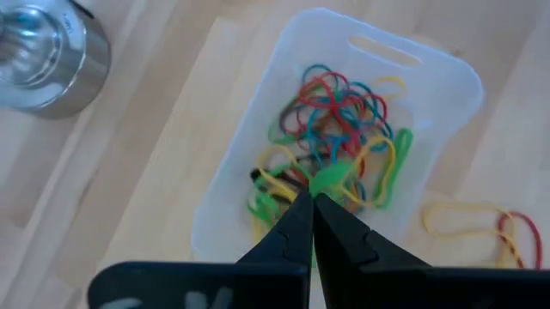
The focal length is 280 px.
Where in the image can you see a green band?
(331, 179)

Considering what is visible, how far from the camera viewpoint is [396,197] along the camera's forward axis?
0.841 ft

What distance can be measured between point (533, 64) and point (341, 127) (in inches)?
7.24

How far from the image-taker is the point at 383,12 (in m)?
0.27

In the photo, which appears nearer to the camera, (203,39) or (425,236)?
(425,236)

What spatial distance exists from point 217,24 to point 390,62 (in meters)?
0.18

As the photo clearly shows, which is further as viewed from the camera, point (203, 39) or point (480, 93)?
point (203, 39)

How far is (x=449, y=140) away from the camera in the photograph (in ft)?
0.83

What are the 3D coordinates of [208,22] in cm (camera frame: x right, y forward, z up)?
(-7.2, 28.7, 14.0)

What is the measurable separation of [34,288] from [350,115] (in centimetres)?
36.6

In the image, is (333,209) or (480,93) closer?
(333,209)

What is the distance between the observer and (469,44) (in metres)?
0.26

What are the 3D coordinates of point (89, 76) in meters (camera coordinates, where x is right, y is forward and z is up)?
(-0.190, 0.279, 0.082)

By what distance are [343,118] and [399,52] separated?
0.293ft

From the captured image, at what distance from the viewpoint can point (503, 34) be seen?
0.26 metres

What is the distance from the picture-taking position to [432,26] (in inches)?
10.33

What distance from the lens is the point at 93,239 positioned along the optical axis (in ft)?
0.94

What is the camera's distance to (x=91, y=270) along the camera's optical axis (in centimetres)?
28.4
